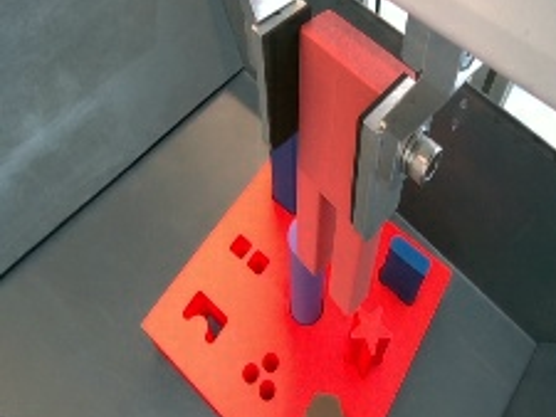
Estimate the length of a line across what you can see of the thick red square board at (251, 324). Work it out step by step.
True size ~ 23.6 cm
Edge pixels: (172, 284), (394, 398)
Size in the image = sqrt((394 - 172)**2 + (398 - 284)**2) = 250 px
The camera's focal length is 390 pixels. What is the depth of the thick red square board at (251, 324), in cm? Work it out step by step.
Depth = focal length * true size / size in the image = 390 * 23.6 / 250 = 36.8 cm
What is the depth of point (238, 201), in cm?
44.1
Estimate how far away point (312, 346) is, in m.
0.38
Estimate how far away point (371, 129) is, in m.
0.11
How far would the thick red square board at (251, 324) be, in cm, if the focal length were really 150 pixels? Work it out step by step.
Depth = focal length * true size / size in the image = 150 * 23.6 / 250 = 14.2 cm
